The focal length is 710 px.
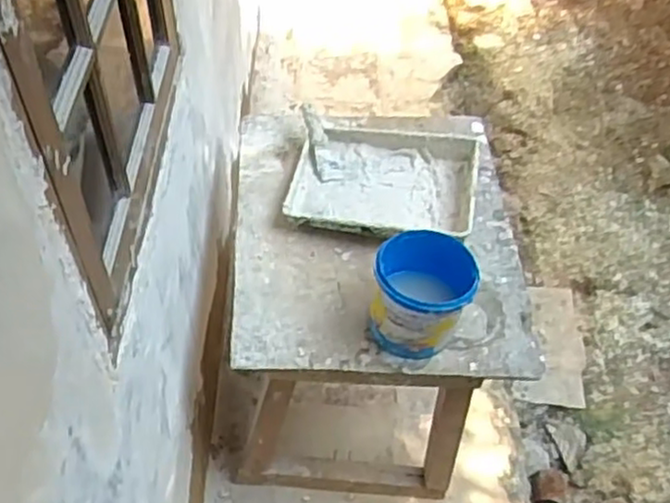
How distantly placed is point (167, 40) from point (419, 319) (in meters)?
0.63

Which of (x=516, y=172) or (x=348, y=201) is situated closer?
(x=348, y=201)

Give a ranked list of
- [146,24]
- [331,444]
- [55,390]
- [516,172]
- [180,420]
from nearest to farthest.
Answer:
[55,390] → [146,24] → [180,420] → [331,444] → [516,172]

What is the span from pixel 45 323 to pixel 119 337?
0.871 feet

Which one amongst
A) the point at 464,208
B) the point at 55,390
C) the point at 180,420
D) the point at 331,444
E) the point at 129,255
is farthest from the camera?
the point at 331,444

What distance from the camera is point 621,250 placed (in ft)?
7.82

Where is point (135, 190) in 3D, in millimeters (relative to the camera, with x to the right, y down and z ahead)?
(-285, -86, 1004)

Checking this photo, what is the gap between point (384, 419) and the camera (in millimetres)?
1715

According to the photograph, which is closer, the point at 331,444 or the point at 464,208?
the point at 464,208

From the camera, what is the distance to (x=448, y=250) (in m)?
1.19

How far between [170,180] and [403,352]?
0.49 meters

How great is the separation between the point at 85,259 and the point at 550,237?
1.90 m

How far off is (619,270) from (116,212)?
183.7cm

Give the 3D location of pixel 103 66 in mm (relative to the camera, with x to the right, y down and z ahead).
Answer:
(-316, -251, 966)

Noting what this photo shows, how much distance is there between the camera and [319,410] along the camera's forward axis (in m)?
1.74

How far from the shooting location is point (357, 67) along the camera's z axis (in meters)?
2.73

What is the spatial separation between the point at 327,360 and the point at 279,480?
0.49m

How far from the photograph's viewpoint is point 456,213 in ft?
4.69

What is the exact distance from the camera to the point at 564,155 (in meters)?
2.69

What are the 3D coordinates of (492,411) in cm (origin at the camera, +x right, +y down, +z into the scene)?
(38.8, 40.0, 177.1)

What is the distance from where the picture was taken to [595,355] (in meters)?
2.07

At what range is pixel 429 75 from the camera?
2.75 m

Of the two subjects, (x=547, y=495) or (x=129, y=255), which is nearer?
(x=129, y=255)
